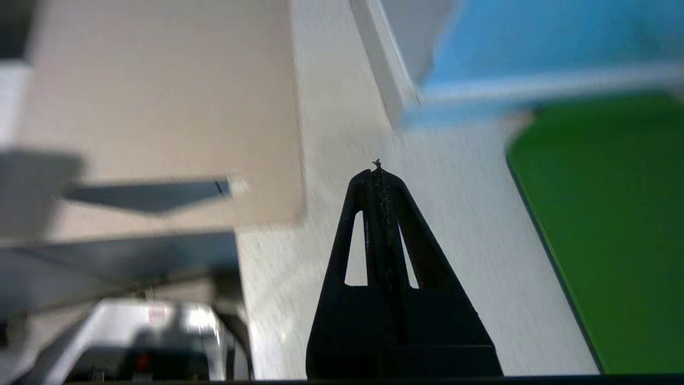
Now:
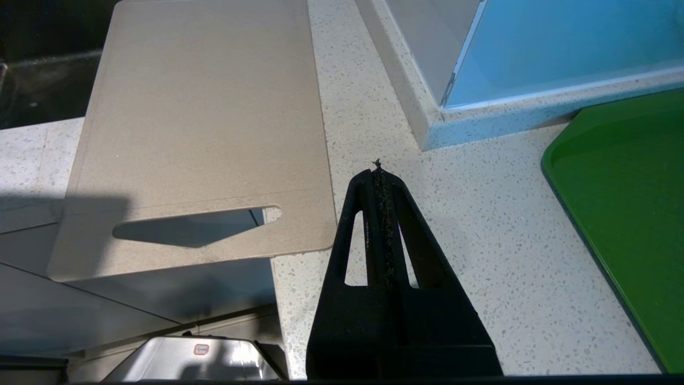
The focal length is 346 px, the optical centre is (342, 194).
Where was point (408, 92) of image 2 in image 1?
[385, 71]
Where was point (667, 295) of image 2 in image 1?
[601, 282]
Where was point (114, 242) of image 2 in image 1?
[64, 205]
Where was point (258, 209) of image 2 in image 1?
[224, 179]
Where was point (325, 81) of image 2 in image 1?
[301, 49]
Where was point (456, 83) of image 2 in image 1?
[434, 69]
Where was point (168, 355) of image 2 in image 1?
[121, 320]
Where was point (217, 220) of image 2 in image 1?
[180, 188]
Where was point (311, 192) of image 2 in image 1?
[280, 165]
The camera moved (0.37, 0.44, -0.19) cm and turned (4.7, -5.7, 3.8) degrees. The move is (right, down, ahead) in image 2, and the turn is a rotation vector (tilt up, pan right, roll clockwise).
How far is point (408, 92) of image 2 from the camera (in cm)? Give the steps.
In image 1: (385, 71)
Lens distortion: small
Corrected for the turn = (385, 71) rotated by (-4.7, 5.7, -3.8) degrees = (412, 97)
Shift in y = 97 - 92 = 5 px, too small to triangulate
Depth ≈ 35.9 cm
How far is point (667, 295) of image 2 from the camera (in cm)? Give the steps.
In image 1: (601, 282)
Lens distortion: small
Corrected for the turn = (601, 282) rotated by (-4.7, 5.7, -3.8) degrees = (674, 301)
Shift in x = 674 - 667 = 7 px, too small to triangulate
Depth ≈ 29.6 cm
